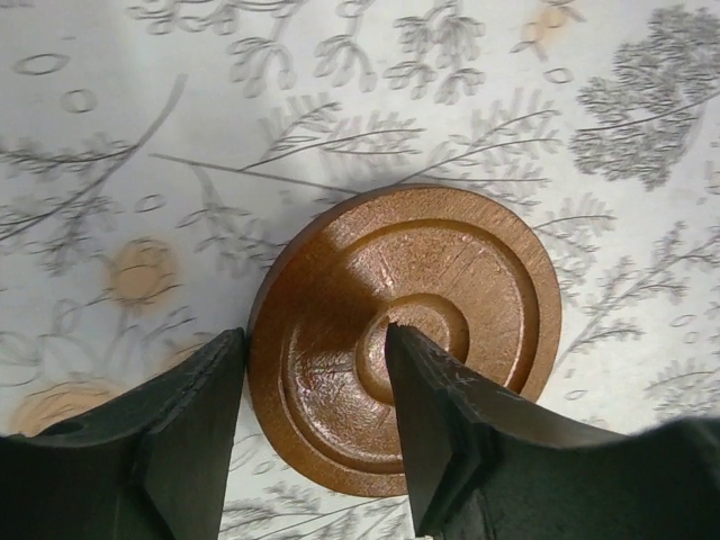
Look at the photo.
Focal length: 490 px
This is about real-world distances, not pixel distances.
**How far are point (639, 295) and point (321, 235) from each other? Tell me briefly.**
Looks like 13.7 centimetres.

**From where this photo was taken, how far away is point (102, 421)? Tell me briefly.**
6.9 centimetres, roughly.

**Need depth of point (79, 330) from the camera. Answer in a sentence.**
I'd say 13.3 centimetres.

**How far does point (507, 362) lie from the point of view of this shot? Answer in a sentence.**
It's about 17.1 centimetres away.

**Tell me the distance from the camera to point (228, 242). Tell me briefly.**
Maybe 14.0 centimetres.

